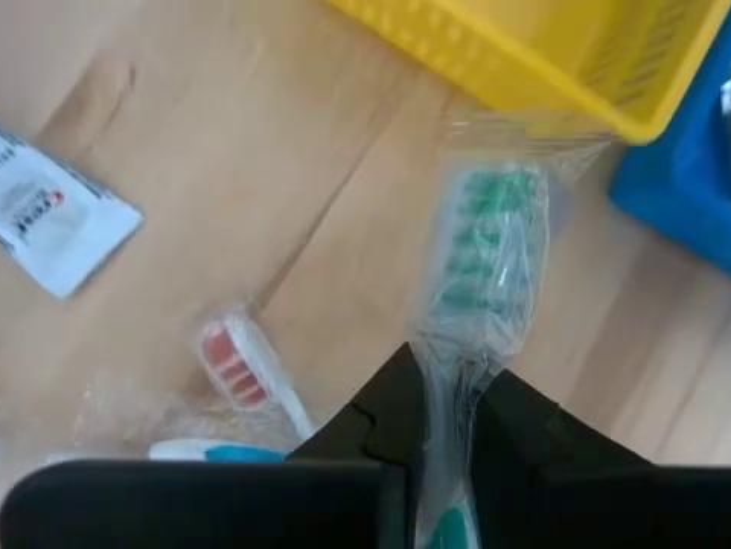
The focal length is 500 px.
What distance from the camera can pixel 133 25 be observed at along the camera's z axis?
173 millimetres

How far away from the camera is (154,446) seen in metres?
0.17

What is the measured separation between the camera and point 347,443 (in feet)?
0.21

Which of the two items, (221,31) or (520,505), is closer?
(520,505)

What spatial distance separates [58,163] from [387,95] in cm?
11.2

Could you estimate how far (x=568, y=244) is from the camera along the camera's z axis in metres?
0.19

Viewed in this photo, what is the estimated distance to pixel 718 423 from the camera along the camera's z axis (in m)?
0.20

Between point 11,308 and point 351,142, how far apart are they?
0.414 ft

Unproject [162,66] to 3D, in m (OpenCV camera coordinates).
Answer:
(-0.069, -0.071, 0.174)

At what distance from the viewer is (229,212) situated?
0.579 ft

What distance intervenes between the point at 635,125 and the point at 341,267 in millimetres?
104

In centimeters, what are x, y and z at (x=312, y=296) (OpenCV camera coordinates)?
(-1.8, 0.8, 17.9)

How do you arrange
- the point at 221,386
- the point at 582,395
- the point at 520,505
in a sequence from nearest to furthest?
the point at 520,505 → the point at 221,386 → the point at 582,395

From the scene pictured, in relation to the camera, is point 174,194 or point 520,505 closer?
point 520,505

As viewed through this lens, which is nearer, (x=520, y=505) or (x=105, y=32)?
(x=520, y=505)

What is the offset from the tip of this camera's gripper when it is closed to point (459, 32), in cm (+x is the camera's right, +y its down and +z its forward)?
(0.8, -8.6, 2.7)

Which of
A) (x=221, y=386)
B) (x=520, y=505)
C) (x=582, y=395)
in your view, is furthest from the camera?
(x=582, y=395)

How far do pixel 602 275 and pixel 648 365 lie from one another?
0.04m

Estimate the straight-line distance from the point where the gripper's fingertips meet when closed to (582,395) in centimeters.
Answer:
11.2

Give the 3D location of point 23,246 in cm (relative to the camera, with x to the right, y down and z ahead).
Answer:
(-10.7, -0.9, 16.2)

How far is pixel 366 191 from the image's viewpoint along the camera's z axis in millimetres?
181

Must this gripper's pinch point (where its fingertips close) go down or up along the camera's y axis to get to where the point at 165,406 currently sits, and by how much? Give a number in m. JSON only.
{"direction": "down", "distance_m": 0.025}

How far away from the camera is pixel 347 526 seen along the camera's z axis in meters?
0.04

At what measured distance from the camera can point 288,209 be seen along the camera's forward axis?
17.9 cm

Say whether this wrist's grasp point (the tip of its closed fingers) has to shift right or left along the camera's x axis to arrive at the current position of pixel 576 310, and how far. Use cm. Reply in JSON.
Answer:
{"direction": "right", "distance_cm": 6.5}

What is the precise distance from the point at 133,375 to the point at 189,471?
153 millimetres

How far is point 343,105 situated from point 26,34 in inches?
4.16
